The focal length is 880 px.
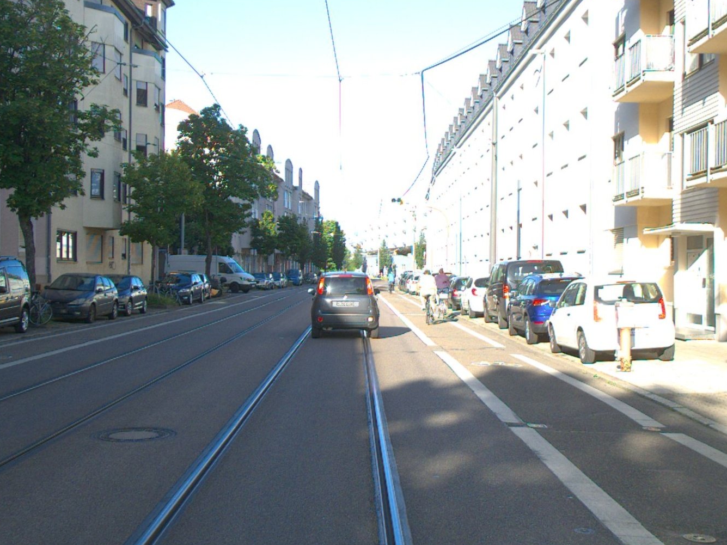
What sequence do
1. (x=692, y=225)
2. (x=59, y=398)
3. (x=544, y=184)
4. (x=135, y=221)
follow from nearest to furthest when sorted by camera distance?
(x=59, y=398) < (x=692, y=225) < (x=544, y=184) < (x=135, y=221)

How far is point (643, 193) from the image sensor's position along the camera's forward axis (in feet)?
72.0

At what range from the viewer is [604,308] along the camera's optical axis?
15.5m

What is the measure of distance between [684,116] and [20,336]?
1692 centimetres

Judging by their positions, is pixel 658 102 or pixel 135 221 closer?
pixel 658 102

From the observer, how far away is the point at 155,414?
9.41 metres

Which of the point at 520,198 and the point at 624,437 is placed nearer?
the point at 624,437

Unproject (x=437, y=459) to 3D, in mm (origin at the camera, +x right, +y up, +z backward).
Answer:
(612, -1469, -7251)

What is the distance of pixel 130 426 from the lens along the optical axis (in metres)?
8.74

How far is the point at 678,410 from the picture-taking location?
10.3 meters

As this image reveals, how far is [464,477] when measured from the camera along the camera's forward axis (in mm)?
6577

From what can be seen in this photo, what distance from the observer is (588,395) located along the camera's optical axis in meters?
11.3

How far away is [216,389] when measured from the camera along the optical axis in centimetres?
1137

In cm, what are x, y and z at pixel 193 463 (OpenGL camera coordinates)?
(-136, -145, -705)

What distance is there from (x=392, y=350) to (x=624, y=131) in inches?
494

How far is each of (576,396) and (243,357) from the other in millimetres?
6456

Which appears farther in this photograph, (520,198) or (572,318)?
(520,198)

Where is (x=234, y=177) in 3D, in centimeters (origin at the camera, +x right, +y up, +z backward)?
(-790, 559, -5405)

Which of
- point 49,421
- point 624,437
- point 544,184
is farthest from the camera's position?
point 544,184

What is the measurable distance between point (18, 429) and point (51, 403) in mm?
1793

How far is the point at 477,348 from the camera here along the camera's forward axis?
18.5 metres

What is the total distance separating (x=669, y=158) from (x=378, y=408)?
14.5 metres

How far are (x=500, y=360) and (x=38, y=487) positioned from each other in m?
10.6
